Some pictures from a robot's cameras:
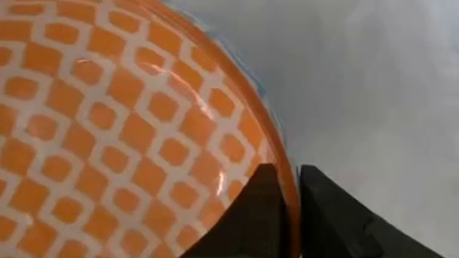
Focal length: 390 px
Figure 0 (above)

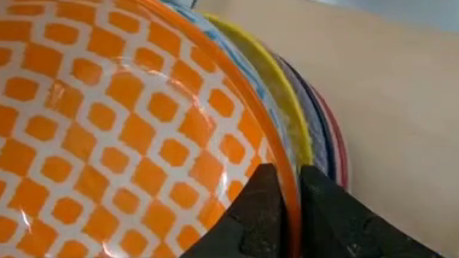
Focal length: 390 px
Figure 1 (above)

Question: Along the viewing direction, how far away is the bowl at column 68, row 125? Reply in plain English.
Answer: The distance from the camera to the bowl at column 68, row 125 is 0.150 meters.

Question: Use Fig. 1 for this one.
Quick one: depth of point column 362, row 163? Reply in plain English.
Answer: Along the camera's viewing axis, point column 362, row 163 is 0.220 meters out.

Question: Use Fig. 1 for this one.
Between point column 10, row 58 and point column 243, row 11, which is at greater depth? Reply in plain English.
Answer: Depth comparison of point column 10, row 58 and point column 243, row 11: the farther is point column 243, row 11.

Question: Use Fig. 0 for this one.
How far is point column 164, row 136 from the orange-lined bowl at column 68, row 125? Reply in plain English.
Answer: The straight-line distance between point column 164, row 136 and the orange-lined bowl at column 68, row 125 is 0.036 meters.

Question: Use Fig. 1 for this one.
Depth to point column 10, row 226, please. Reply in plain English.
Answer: Point column 10, row 226 is at a depth of 0.148 meters.

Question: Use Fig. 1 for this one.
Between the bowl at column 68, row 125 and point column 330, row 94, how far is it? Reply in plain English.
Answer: Between point column 330, row 94 and the bowl at column 68, row 125, the distance is 0.151 meters.

